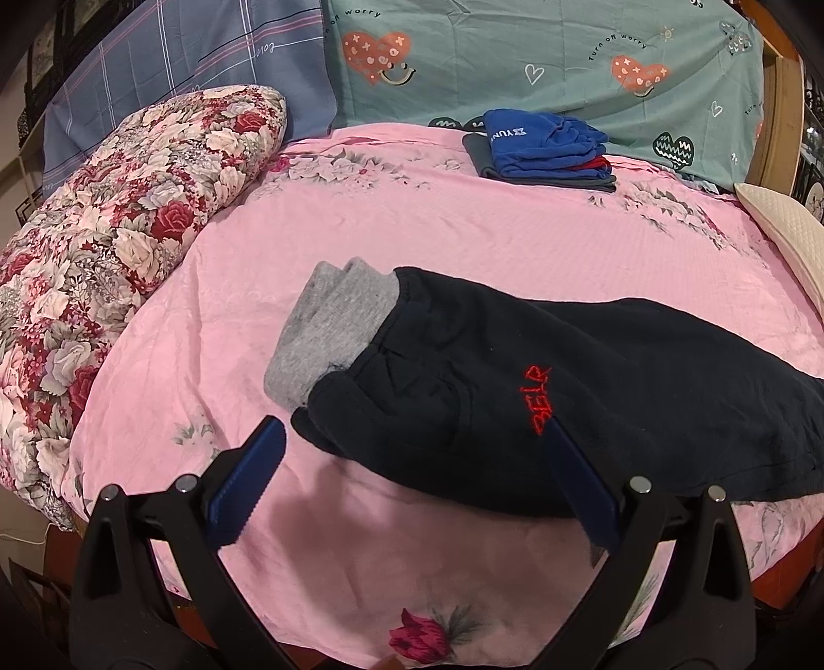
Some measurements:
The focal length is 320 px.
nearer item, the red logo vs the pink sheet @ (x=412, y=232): The red logo.
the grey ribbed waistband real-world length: 100 millimeters.
